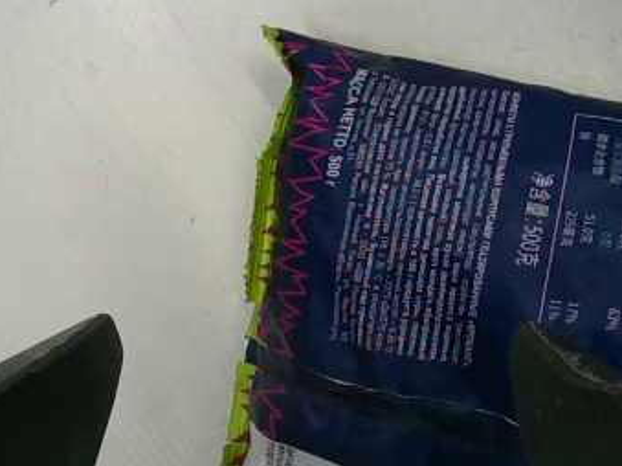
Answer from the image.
**Question:** Need to know the nearer one: pixel [76, 279] or pixel [413, 274]. Tell me briefly.
**Answer:** Between pixel [76, 279] and pixel [413, 274], the lens is nearest to pixel [413, 274].

**Question:** What's nearer the camera in this picture, pixel [237, 24] or pixel [422, 448]? Tell me briefly.
**Answer:** Of the two, pixel [237, 24] and pixel [422, 448], the one nearest the camera is pixel [422, 448].

**Question:** Which has the larger distance to the camera, pixel [125, 99] or pixel [608, 88]? Tell me briefly.
**Answer:** Of pixel [125, 99] and pixel [608, 88], the one with the larger depth is pixel [125, 99].

**Question:** I need to know: is pixel [147, 281] over 50 cm from the camera?
**Answer:** Nope.

**Question:** Next, the distance between pixel [608, 88] and pixel [76, 279]. Tell me briefly.
**Answer:** The direct distance between pixel [608, 88] and pixel [76, 279] works out to 19.1 cm.

